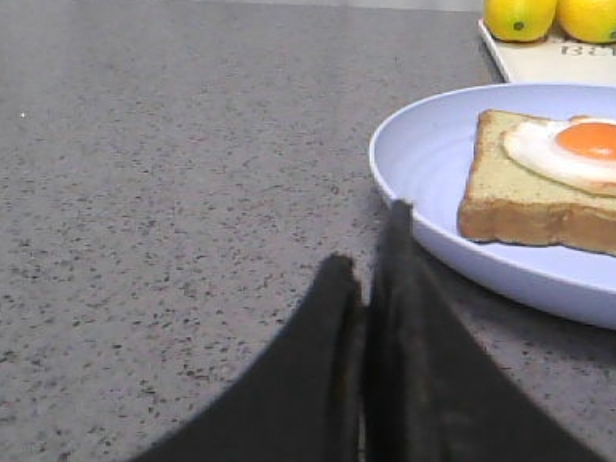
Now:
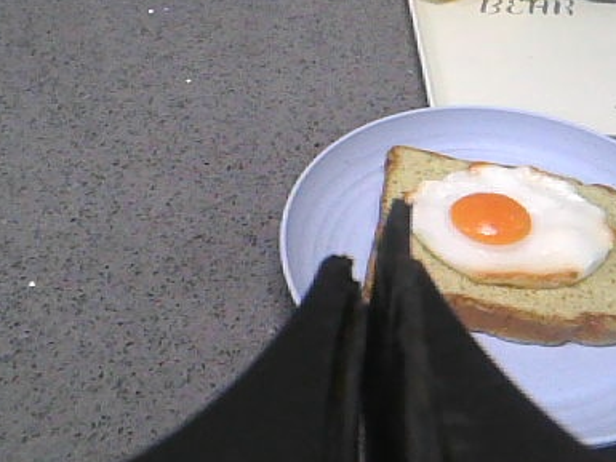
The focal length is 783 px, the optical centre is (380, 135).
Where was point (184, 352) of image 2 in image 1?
[260, 266]
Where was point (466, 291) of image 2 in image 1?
[582, 201]
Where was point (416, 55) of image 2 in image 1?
[499, 81]
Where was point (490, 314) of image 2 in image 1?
[613, 223]
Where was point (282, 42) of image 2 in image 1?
[360, 72]
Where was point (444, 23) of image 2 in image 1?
[525, 60]
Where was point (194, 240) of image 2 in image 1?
[271, 191]
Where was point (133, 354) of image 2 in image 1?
[202, 267]
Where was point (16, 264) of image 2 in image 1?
[82, 202]
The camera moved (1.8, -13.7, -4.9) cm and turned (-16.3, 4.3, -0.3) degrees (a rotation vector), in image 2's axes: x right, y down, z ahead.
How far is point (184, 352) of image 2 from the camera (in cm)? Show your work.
In image 1: (260, 266)
Lens distortion: small
Corrected for the turn = (260, 266) rotated by (16.3, -4.3, 0.3) degrees = (200, 41)
Disparity in y = 41 − 352 = -311 px
Pixels from centre = 41 − 135 = -94 px
Depth = (focal length × move down − pixels from centre × move ahead) ÷ disparity = (783 × (-13.7) − (-94) × (-4.9)) ÷ (-311) = (-10727.1 − 460.6) ÷ (-311) = -11187.7 ÷ (-311) = 36.0 cm
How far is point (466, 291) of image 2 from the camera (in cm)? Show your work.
In image 1: (582, 201)
Lens distortion: small
Corrected for the turn = (582, 201) rotated by (16.3, -4.3, 0.3) degrees = (523, -22)
Disparity in y = -22 − 291 = -313 px
Pixels from centre = -22 − 135 = -157 px
Depth = (focal length × move down − pixels from centre × move ahead) ÷ disparity = (783 × (-13.7) − (-157) × (-4.9)) ÷ (-313) = (-10727.1 − 769.3) ÷ (-313) = -11496.4 ÷ (-313) = 36.7 cm
